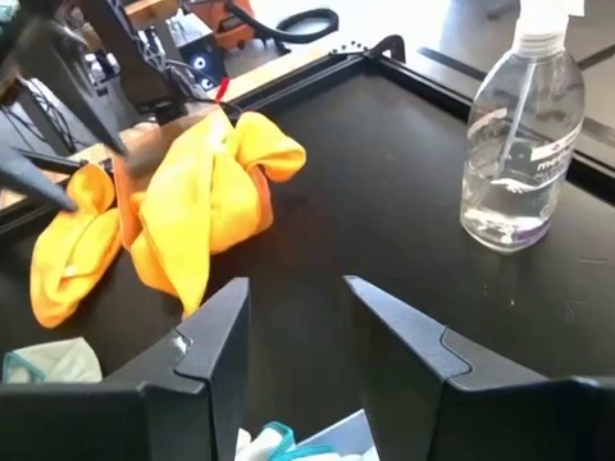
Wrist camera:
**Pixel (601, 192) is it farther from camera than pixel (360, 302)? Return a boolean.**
True

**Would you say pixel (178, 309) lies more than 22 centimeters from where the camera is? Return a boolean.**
True

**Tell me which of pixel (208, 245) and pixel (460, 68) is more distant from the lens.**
The farther one is pixel (460, 68).

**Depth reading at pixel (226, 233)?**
Looks like 48.0 centimeters.

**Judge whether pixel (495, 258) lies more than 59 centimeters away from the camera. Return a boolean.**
False

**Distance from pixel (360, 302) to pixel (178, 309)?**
Estimated: 42.6 centimeters.

